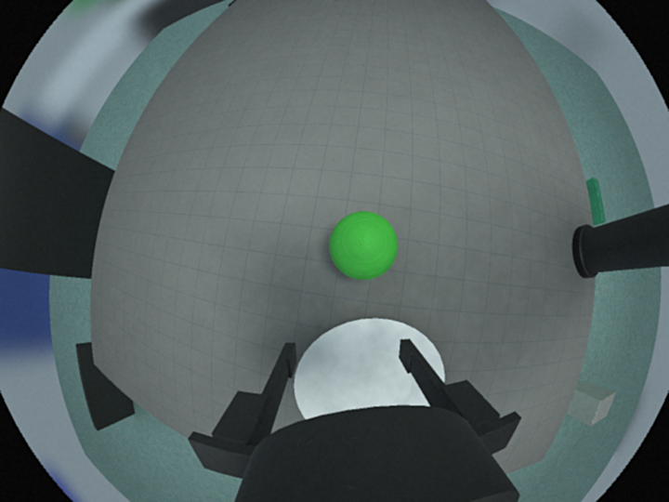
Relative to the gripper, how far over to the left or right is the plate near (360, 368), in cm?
2.0 centimeters to the right
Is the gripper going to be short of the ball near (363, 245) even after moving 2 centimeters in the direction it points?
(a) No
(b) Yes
b
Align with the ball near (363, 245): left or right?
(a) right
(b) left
a
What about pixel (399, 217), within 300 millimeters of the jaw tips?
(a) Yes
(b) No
a
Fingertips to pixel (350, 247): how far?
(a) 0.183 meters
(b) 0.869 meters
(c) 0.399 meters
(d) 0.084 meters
d
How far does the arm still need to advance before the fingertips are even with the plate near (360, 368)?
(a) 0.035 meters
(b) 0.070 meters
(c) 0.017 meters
b
